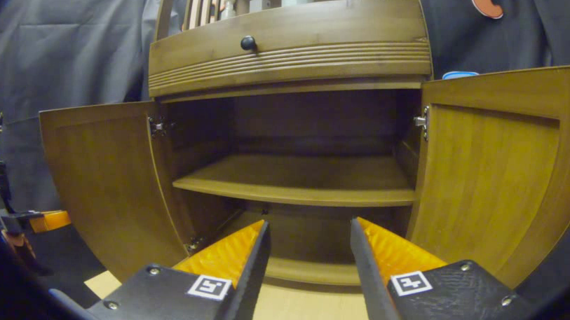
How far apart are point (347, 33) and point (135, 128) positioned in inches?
18.56

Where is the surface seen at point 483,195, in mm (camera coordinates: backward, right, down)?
(-141, 172, 45)

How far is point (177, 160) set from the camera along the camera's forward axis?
22.18 inches

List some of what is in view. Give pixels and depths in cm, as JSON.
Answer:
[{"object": "wooden shoe cabinet", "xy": [292, 54], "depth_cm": 31.4}, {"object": "black knob", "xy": [248, 43], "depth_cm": 31.4}]

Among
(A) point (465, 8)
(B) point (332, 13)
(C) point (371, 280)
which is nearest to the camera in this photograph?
(C) point (371, 280)

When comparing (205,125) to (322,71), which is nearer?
(322,71)

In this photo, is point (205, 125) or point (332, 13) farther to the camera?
point (205, 125)

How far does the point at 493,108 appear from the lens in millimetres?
117

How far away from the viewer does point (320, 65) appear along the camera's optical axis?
0.307 metres

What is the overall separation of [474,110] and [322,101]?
0.573 meters

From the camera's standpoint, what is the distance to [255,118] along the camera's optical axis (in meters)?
0.800

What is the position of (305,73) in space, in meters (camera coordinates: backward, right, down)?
(-0.318, 0.030, -0.149)

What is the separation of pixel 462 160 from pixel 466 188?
34 mm

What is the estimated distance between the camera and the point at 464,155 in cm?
18.0

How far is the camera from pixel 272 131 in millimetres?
789

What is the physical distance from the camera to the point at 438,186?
0.840 feet

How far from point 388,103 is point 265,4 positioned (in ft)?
1.791

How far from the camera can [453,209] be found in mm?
204
